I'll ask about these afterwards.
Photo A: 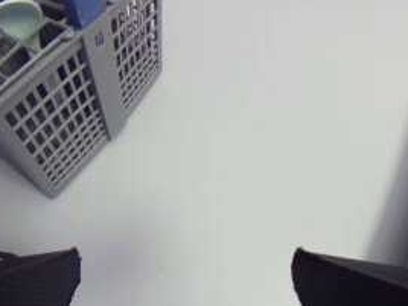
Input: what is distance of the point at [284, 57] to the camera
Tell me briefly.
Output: 12.5 in or so.
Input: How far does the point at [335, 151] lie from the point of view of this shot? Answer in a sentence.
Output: It's about 10.8 in away.
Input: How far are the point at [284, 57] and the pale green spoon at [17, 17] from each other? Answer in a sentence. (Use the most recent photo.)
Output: I get 9.6 in.
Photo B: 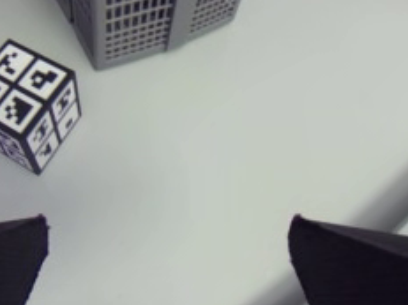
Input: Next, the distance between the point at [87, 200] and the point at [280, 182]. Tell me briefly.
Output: About 5.8 in apart.
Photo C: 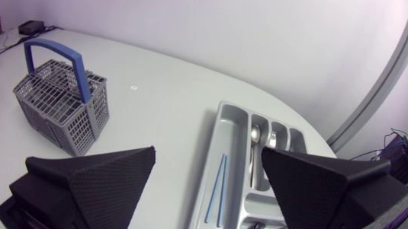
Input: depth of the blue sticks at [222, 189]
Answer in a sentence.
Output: The blue sticks at [222, 189] sit about 13.6 in away.
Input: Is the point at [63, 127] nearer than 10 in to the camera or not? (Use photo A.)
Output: Yes.
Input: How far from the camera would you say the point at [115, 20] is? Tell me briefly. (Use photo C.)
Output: 24.6 in or so.
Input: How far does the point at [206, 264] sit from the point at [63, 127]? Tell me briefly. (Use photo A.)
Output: Roughly 5.0 in in a straight line.
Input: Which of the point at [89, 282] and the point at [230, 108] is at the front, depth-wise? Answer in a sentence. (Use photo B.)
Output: It looks like the point at [89, 282] is nearer.
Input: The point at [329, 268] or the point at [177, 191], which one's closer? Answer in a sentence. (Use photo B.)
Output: The nearer one is the point at [329, 268].
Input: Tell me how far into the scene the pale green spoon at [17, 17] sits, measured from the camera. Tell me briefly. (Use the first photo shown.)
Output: Somewhere near 5.6 in.
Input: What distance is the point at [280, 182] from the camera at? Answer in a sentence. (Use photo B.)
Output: The camera is 12.3 in from the point at [280, 182].
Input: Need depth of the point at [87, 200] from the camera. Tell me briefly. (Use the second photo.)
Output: Maybe 11.0 in.
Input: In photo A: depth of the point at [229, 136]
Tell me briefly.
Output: Looks like 10.7 in.
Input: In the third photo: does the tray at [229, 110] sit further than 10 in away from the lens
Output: Yes.
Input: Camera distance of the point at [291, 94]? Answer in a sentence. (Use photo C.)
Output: That's 28.4 in.
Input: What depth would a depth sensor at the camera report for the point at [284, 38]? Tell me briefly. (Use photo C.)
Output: Close to 22.5 in.
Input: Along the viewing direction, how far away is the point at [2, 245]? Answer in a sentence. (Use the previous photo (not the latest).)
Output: I'd say 3.0 in.
